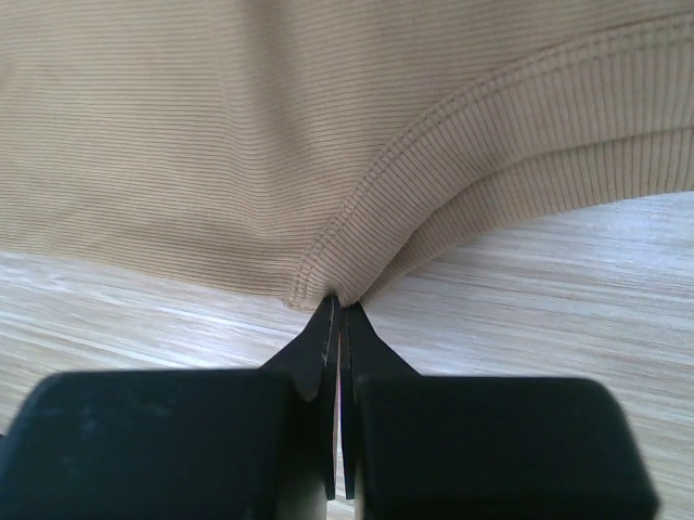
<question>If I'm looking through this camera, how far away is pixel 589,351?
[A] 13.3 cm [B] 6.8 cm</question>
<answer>[A] 13.3 cm</answer>
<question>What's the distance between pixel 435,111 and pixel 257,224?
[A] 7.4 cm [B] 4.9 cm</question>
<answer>[A] 7.4 cm</answer>
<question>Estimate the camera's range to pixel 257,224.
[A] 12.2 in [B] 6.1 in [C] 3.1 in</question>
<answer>[B] 6.1 in</answer>
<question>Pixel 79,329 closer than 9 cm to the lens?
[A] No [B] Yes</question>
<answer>[A] No</answer>
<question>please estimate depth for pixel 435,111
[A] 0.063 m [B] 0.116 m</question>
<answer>[B] 0.116 m</answer>
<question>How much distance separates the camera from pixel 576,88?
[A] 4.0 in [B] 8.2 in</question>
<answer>[A] 4.0 in</answer>
